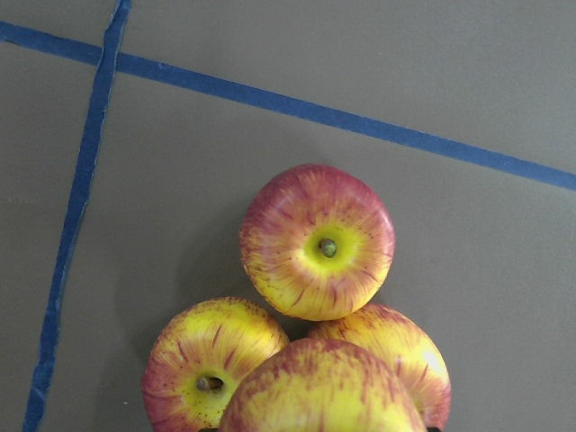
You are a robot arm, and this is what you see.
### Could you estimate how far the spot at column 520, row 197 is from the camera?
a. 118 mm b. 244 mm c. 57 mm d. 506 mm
b

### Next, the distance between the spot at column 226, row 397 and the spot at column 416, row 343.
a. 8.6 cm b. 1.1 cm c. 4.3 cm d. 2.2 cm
a

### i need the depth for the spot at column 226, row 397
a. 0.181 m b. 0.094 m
a

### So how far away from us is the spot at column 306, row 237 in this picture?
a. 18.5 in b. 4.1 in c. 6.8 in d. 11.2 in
c

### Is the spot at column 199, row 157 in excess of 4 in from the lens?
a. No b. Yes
b

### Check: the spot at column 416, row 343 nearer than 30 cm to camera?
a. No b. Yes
b

